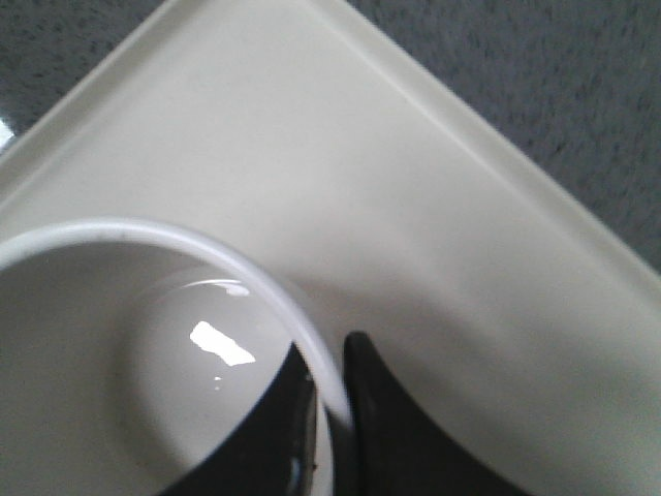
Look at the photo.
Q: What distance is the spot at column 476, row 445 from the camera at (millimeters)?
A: 198 millimeters
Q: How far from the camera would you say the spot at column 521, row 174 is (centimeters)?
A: 21.0 centimeters
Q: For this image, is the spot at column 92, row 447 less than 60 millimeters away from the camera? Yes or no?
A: no
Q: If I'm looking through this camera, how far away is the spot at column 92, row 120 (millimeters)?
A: 233 millimeters
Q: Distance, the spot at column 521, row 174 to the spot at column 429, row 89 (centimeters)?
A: 5.3 centimeters
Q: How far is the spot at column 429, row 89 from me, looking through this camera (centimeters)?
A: 21.9 centimeters
